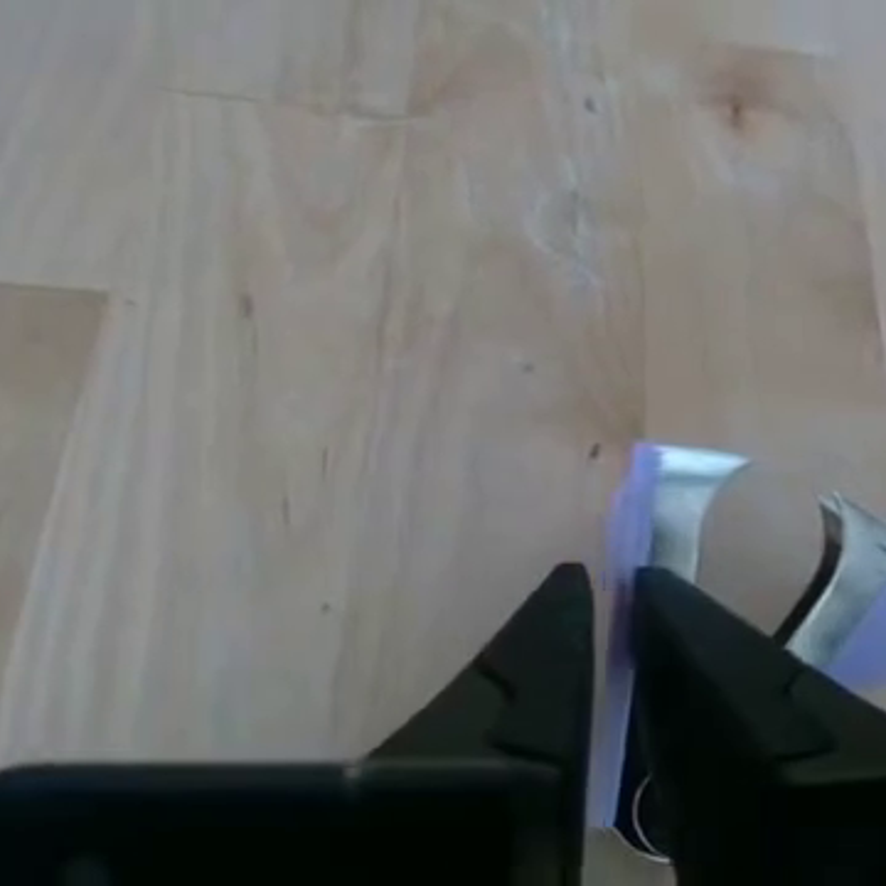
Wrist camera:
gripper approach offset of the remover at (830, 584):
0.02 metres
